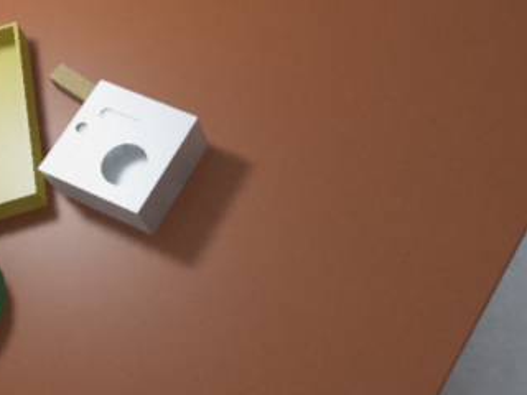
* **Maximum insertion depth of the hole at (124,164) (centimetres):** 1.8 cm
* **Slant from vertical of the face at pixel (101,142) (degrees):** 89°
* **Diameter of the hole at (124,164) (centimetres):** 4.4 cm
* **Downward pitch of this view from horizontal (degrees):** 62°
